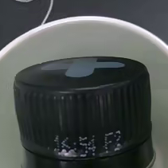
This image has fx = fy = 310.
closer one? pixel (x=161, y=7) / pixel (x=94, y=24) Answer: Pixel (x=94, y=24).
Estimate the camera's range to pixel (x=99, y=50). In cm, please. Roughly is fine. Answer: ~33 centimeters.
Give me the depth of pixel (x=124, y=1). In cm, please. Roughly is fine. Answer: ~147 centimeters.
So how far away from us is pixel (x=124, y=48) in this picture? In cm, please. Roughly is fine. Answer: ~31 centimeters.
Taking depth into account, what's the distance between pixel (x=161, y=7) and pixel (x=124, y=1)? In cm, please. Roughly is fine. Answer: ~16 centimeters.
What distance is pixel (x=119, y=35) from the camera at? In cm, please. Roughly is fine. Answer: ~30 centimeters.
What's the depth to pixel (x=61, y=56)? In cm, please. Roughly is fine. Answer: ~33 centimeters.
